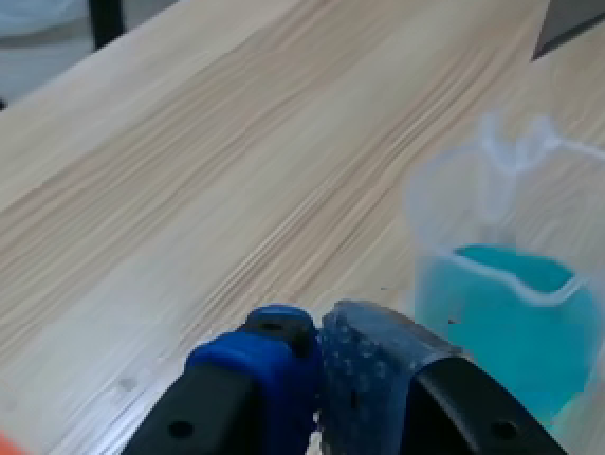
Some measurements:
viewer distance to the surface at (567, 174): 350 millimeters
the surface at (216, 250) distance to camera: 420 millimeters
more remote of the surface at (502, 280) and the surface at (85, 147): the surface at (85, 147)
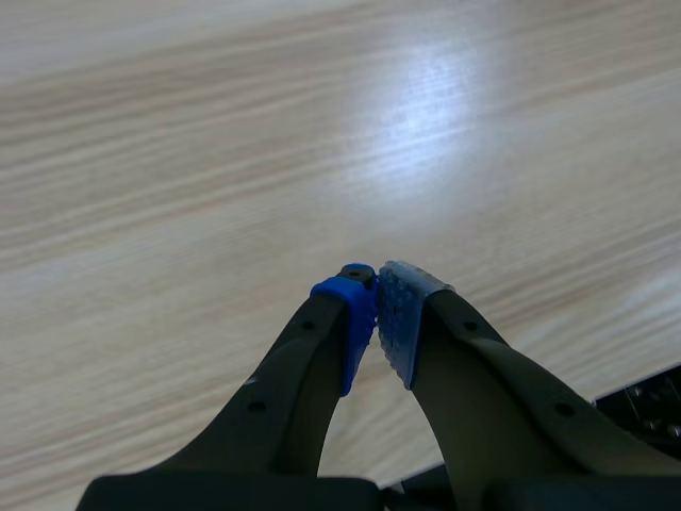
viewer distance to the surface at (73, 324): 157 millimeters
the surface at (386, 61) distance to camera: 190 millimeters
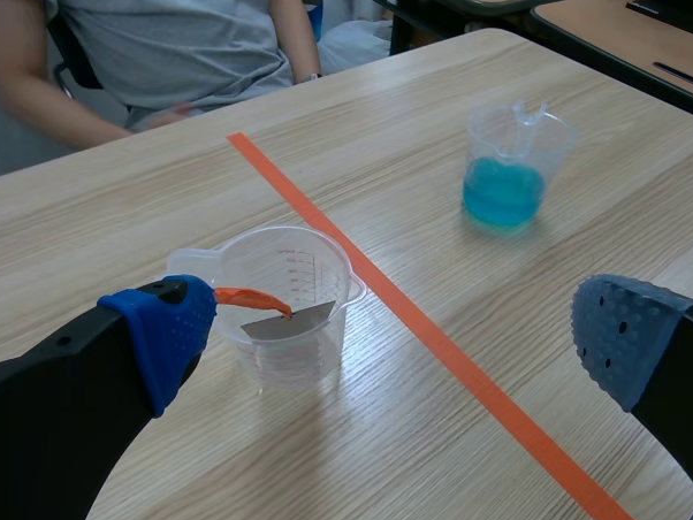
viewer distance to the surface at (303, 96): 601 millimeters
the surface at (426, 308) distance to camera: 373 millimeters
